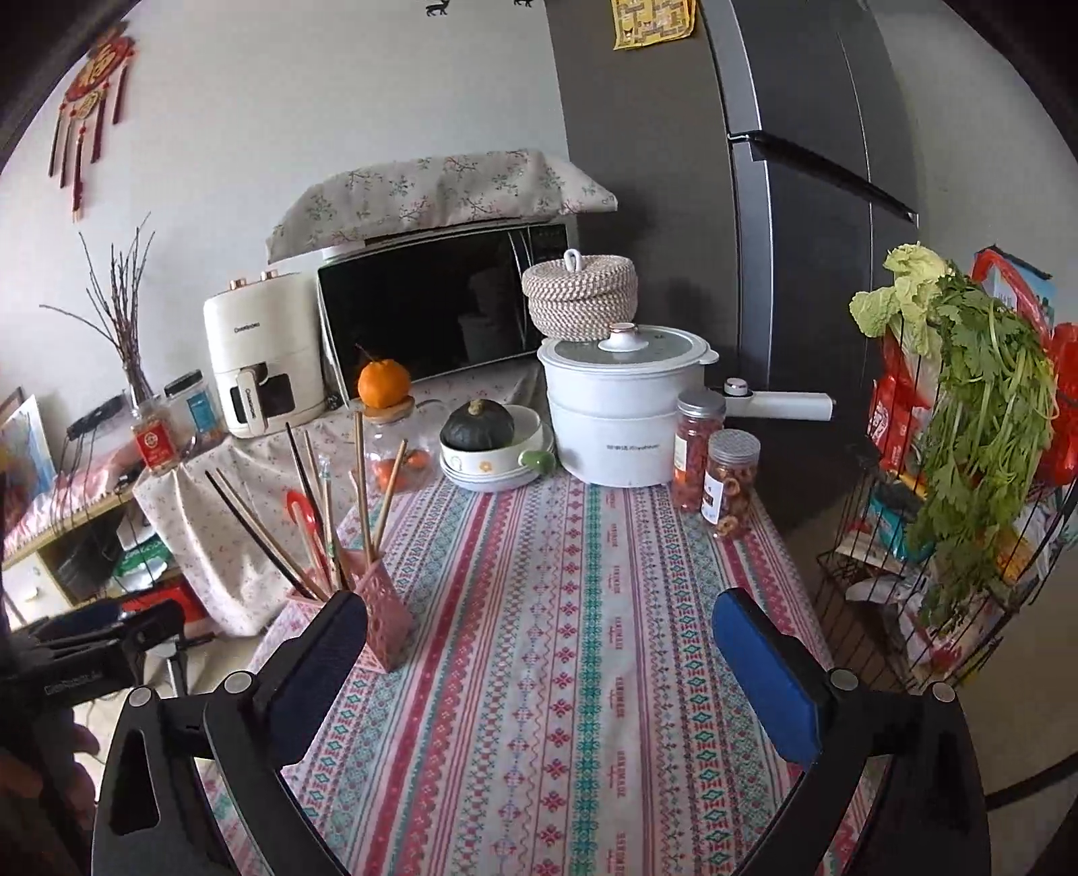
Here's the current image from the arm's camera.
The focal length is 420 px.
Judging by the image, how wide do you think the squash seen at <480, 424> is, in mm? 100 mm wide.
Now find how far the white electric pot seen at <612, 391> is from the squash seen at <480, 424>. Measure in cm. 19 cm or so.
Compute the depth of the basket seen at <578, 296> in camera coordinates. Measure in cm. Close to 50 cm.
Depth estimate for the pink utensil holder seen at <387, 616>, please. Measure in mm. Close to 358 mm.
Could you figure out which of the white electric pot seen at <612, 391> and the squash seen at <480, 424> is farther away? That would be the squash.
